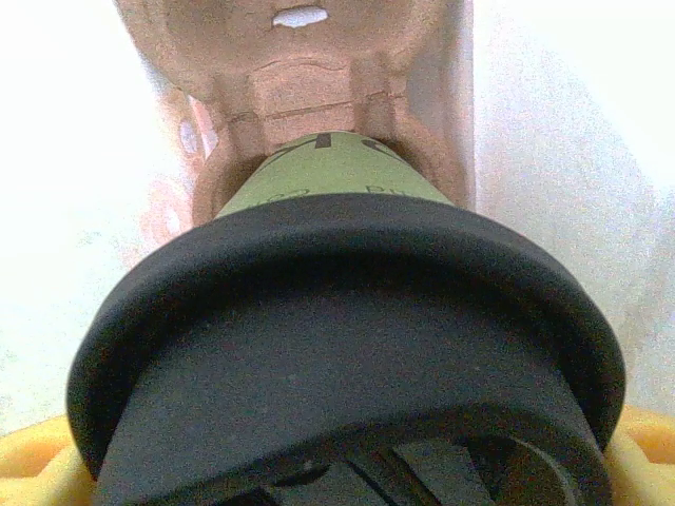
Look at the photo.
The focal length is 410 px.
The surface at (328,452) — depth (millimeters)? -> I'd say 48mm.
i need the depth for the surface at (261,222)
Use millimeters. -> It's roughly 64mm from the lens.
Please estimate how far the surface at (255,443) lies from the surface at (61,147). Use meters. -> I'd say 0.195m.
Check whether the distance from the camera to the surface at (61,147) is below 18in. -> yep
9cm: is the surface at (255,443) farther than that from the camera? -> nope
